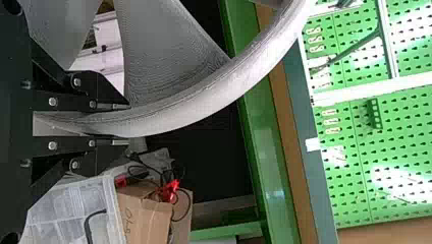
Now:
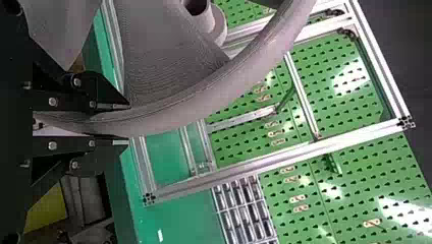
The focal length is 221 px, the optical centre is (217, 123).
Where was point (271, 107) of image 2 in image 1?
[324, 58]
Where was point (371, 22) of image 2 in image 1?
out of view
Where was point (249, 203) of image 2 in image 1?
hidden
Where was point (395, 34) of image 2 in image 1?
out of view
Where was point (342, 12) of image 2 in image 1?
out of view
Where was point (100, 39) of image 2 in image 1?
out of view
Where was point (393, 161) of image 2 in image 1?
out of view
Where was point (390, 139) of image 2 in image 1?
out of view
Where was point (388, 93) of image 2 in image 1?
out of view
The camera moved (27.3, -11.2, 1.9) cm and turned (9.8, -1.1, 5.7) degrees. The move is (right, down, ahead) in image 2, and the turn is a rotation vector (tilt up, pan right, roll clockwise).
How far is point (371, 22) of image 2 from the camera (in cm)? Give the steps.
Same point in image 1: out of view, so can't triangulate
Depth ≈ 127.1 cm
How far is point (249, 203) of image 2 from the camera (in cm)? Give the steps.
Same point in image 1: hidden, so can't triangulate
Depth ≈ 97.6 cm
